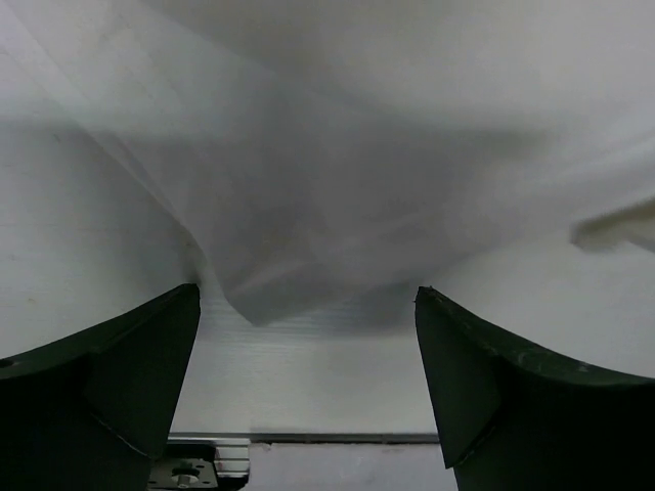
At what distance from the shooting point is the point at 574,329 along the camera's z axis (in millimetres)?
184

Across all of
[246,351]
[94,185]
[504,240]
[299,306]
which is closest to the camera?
[94,185]

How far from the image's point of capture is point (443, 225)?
133 mm

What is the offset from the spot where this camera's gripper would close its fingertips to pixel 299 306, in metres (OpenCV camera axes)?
(-0.003, 0.006, 0.013)

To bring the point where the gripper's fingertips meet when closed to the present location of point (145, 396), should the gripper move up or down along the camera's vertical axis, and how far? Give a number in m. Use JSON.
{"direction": "down", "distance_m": 0.022}

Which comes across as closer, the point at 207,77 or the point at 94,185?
the point at 207,77

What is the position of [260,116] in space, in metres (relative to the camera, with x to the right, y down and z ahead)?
(-0.015, -0.034, 0.103)

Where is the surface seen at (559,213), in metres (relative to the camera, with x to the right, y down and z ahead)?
(0.078, -0.012, 0.130)

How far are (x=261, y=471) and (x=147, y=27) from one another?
0.311 meters

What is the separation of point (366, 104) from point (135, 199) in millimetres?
74

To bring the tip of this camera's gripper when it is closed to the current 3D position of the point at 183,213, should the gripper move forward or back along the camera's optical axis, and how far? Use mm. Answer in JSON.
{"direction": "back", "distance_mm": 24}

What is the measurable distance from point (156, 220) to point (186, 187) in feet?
0.059

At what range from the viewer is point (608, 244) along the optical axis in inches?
5.57

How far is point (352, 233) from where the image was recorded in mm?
135

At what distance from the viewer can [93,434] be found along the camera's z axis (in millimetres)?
82

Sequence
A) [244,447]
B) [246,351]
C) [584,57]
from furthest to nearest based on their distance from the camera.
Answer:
[244,447] → [246,351] → [584,57]

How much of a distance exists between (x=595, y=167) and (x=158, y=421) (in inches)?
5.78

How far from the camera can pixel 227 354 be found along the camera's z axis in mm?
188

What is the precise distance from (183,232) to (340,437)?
20.0cm

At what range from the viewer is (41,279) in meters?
0.146

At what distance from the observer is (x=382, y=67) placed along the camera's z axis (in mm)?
95

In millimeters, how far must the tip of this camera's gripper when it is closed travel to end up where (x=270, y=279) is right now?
14

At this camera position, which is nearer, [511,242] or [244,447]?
[511,242]

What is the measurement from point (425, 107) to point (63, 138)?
95 mm

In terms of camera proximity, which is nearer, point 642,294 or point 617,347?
point 642,294

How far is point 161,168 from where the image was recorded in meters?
0.113

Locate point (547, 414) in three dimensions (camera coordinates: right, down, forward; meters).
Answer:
(0.035, 0.025, 0.061)
